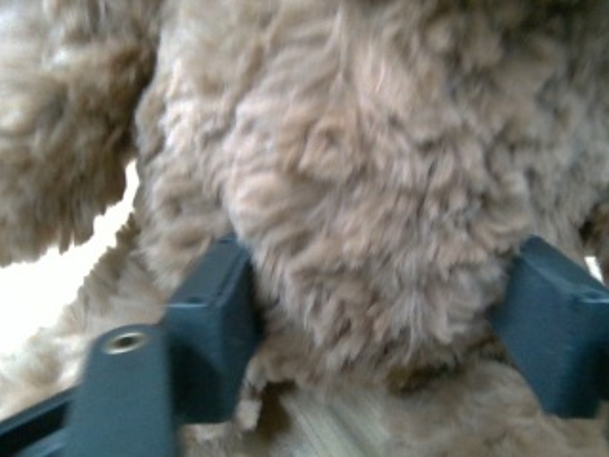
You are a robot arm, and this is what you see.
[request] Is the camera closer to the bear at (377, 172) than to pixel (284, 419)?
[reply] yes
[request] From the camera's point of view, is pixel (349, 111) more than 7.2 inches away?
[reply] no
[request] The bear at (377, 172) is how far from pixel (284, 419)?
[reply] roughly 3.4 inches
